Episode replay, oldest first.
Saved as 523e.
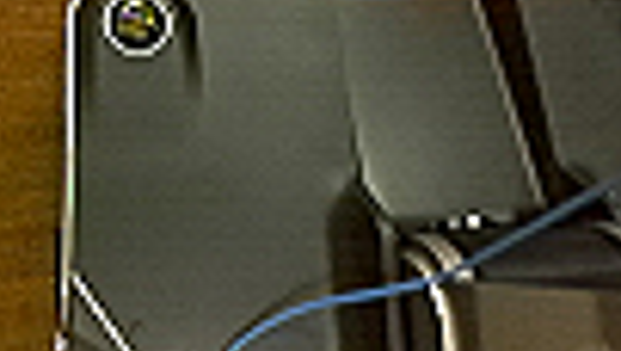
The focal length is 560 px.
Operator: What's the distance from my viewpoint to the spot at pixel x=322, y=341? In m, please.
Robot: 0.415
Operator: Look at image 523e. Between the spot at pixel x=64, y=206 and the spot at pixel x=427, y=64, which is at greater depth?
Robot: spot at pixel x=427, y=64
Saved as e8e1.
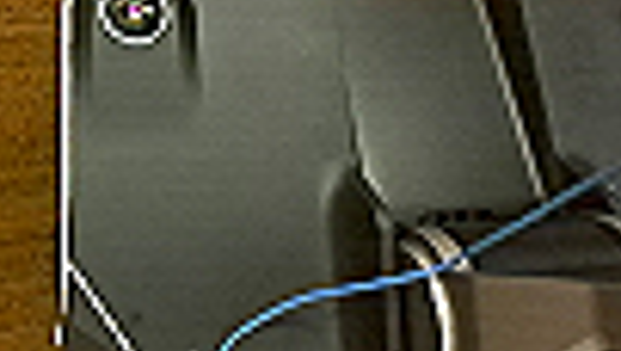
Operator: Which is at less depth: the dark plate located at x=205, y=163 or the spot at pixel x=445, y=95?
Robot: dark plate located at x=205, y=163
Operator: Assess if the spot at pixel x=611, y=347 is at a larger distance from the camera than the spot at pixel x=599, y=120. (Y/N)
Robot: N.
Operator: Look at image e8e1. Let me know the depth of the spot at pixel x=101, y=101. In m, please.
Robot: 0.419
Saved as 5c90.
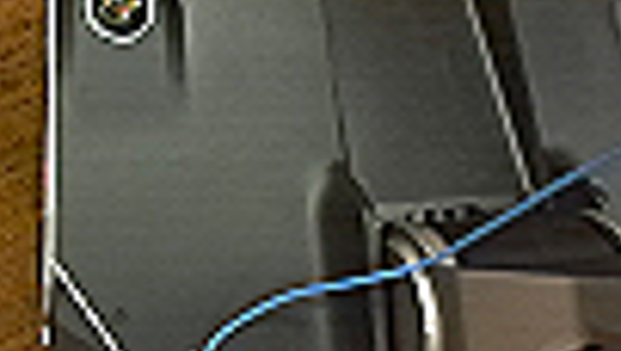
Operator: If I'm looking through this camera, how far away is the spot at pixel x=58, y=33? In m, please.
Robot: 0.407
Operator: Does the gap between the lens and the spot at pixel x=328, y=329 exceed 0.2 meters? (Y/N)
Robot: Y.
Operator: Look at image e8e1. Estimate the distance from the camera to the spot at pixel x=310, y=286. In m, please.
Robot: 0.426
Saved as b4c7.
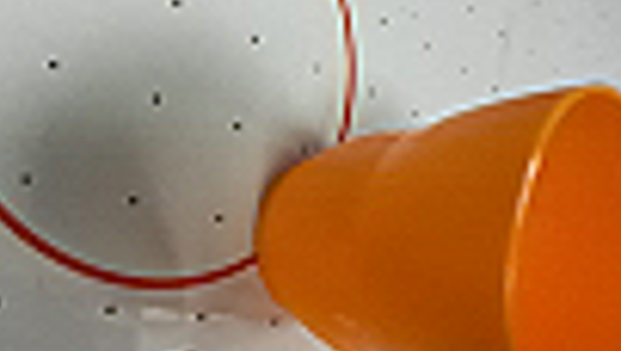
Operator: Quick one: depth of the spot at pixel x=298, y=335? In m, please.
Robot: 0.168
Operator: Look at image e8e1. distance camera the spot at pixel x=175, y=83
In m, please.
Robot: 0.437
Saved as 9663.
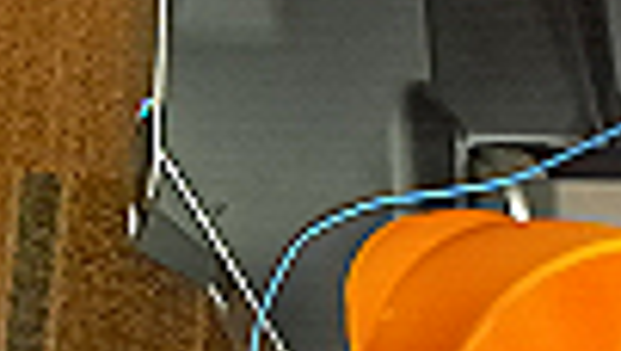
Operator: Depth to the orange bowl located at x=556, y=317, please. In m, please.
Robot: 0.193
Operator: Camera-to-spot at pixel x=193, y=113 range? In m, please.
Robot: 0.418
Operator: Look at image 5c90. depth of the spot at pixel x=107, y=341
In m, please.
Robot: 0.381
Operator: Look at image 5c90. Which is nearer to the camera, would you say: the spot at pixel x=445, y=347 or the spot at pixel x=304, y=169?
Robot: spot at pixel x=445, y=347
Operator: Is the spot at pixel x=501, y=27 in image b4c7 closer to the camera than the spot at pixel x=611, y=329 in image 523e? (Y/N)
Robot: Y.
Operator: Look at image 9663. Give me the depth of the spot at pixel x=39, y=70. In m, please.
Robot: 0.656
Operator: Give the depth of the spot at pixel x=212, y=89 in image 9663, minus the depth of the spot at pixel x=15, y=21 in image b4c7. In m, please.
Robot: 0.316
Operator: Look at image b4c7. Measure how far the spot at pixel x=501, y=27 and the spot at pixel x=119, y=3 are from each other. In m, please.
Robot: 0.174
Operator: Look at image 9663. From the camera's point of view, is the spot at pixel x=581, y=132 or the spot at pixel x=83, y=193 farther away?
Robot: spot at pixel x=83, y=193
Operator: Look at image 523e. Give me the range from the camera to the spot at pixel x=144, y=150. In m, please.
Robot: 0.425
